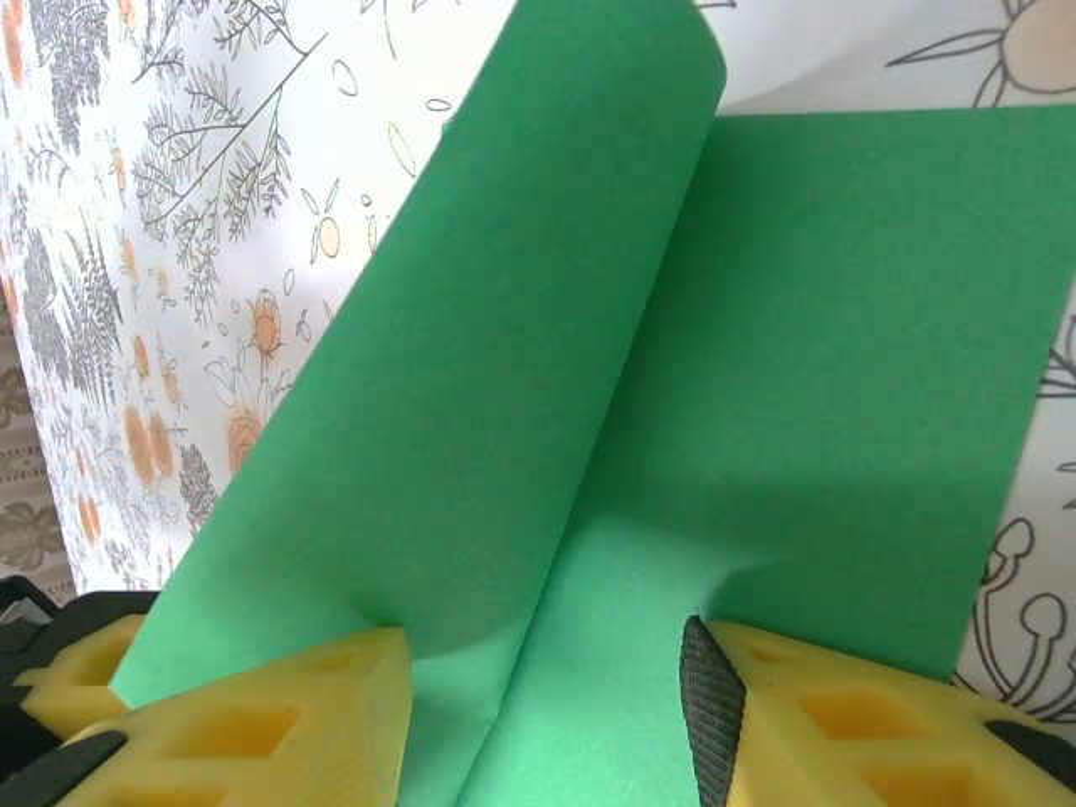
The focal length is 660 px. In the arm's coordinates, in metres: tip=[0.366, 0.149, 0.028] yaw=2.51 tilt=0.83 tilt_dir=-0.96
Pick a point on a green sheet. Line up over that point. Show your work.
Green sheet: pixel (816, 419)
Spot straight below the gripper: (614, 616)
Offset right in the picture ~ 0.029 m
Offset up in the picture ~ 0.036 m
Picture right, in the arm's axes = (cos(yaw), sin(yaw)) = (cos(2.51), sin(2.51)) = (-0.807, 0.590)
Picture up, in the arm's axes = (-sin(yaw), cos(yaw)) = (-0.590, -0.807)
Move = offset right * picture right + offset up * picture up = 0.029 * (-0.807, 0.590) + 0.036 * (-0.590, -0.807) = (-0.045, -0.012) m
Target = tip + move = (0.366, 0.149) + (-0.045, -0.012) = (0.321, 0.137) m
Length of the move = sqrt((-0.045)**2 + (-0.012)**2) = 0.047 m
Lined up before the move (within 0.02 m)? 0.047 >= 0.02, so no
